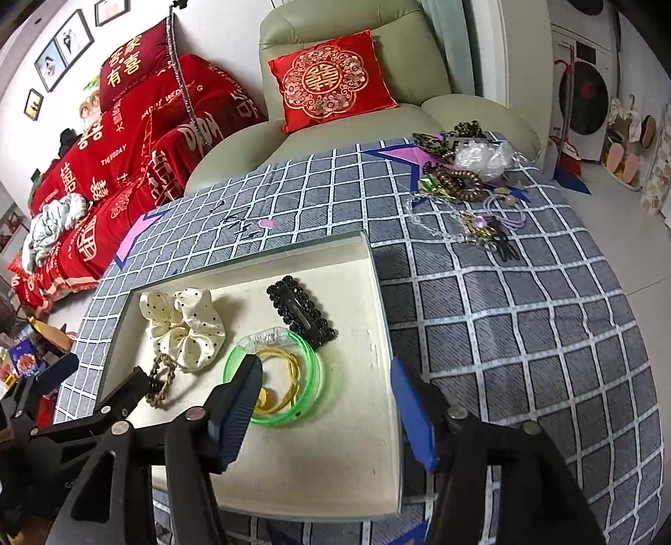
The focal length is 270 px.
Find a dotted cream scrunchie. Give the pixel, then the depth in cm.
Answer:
[185, 328], 22.5 cm

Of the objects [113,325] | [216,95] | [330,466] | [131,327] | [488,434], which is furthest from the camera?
[216,95]

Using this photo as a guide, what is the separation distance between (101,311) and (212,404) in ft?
1.40

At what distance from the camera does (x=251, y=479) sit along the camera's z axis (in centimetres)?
14.6

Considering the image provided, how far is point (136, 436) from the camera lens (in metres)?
0.06

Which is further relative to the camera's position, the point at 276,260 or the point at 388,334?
the point at 276,260

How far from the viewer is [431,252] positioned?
0.24 metres

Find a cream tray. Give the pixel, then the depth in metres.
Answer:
[359, 485], 0.134 metres

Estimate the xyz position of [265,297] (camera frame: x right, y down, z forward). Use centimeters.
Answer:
(-6.6, 2.3, 24.9)

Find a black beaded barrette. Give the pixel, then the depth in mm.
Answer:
[302,313], 220 mm

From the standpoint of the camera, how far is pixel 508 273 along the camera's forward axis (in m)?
0.21

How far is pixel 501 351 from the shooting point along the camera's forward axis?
167 mm

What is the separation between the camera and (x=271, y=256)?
24.6 centimetres

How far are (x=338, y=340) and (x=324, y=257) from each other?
3.15 inches

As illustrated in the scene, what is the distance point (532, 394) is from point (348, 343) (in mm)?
148

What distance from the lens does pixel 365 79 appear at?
766mm

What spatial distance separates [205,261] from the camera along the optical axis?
0.32 metres

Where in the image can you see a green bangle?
(275, 379)

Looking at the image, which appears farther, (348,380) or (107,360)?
(107,360)

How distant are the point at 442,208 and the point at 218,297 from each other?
0.842 feet

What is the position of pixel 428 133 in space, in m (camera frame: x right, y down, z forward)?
(0.241, -0.362, 0.605)

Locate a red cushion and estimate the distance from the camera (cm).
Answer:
(328, 81), 78.0 cm
